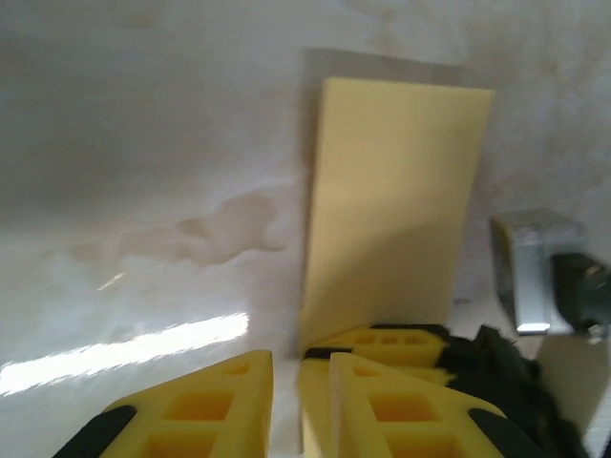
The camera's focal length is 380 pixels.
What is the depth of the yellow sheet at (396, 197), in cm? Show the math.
Actual span ≈ 12.0 cm
Edge pixels: (384, 321), (408, 84)
Span in pixels = √((408 − 384)² + (321 − 84)²) = 238 px
Depth = focal length × actual span / span in pixels = 380 × 12.0 / 238 = 19.2 cm
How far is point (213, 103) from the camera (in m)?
0.134
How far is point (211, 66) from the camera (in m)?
0.130
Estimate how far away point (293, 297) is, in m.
0.172
